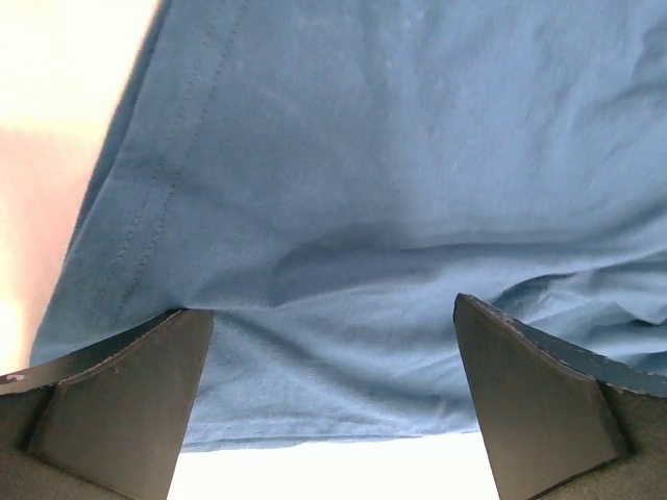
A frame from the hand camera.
Give an estimate of the distance between pixel x=295, y=401 and pixel x=461, y=164.
A) 12.9 centimeters
B) 28.3 centimeters
A
distance pixel x=614, y=451 and pixel x=242, y=114
A) 12.7 centimeters
B) 2.8 centimeters
C) 1.3 centimeters
D) 6.0 centimeters
A
Estimate depth: pixel x=638, y=333.
A) 14.6 centimeters
B) 25.2 centimeters
B
What depth does the camera see pixel x=295, y=401 at?
A) 10.0 centimeters
B) 19.0 centimeters
B
What is the direct line distance between pixel x=265, y=308 and pixel x=638, y=333?
A) 12.9 centimeters
B) 44.0 centimeters
C) 23.8 centimeters
D) 81.1 centimeters
C
Camera distance of pixel x=433, y=392?
A) 2.8 centimeters
B) 22.2 centimeters
C) 11.1 centimeters
D) 5.5 centimeters
B
Distance of pixel x=461, y=164 from the lens?
A) 8.9 centimeters
B) 16.8 centimeters
B
How far back from the lens is pixel x=265, y=308?
A) 26.7 centimeters
B) 15.7 centimeters
B
